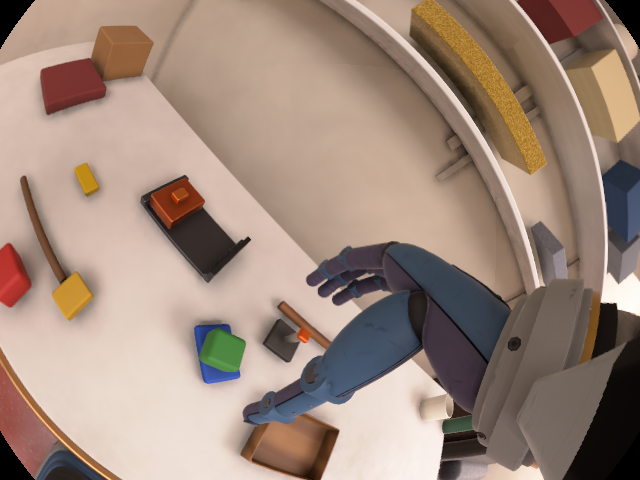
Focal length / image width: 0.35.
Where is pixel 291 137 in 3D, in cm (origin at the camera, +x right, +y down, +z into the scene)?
(-11.7, -41.9, 84.9)

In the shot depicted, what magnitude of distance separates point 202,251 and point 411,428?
0.75 meters

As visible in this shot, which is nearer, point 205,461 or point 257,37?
point 205,461

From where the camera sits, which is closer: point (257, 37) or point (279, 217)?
point (257, 37)

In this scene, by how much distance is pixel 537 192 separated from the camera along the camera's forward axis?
1.930ft

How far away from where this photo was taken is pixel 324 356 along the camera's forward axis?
0.304ft

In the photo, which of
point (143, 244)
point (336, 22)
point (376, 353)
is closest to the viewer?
point (376, 353)

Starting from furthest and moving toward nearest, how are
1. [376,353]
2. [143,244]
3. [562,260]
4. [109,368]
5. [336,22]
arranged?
1. [336,22]
2. [562,260]
3. [143,244]
4. [109,368]
5. [376,353]

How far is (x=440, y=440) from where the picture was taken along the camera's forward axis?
0.53 meters

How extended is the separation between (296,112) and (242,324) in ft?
2.56

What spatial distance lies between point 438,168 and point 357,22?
1.929 ft

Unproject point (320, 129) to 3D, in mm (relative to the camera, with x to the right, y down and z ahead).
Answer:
(2, -426, 796)

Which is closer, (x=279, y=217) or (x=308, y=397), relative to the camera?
(x=308, y=397)

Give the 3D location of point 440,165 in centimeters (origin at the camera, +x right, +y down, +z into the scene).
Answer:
(44.3, -27.4, 71.3)

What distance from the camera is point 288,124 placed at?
822mm

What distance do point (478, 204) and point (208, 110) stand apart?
1286mm

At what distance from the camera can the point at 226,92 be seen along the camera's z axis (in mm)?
812

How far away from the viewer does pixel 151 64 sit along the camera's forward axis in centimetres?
74.3

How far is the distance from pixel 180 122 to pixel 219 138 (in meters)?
0.56

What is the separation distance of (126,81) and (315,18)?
0.68 metres

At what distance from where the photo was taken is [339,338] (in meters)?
0.09

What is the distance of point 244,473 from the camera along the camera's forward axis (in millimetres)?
195

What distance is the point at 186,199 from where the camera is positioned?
341mm
